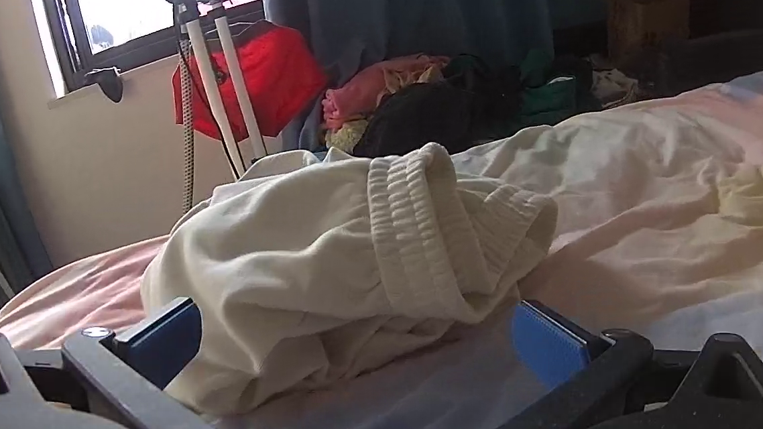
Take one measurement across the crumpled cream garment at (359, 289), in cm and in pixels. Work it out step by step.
Real span ≈ 15.4 cm
Edge pixels: (320, 162), (383, 364)
Apparent span = √((383 - 320)² + (364 - 162)²) = 212 px
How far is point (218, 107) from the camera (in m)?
1.098
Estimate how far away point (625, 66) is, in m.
1.513
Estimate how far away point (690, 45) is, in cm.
105.0
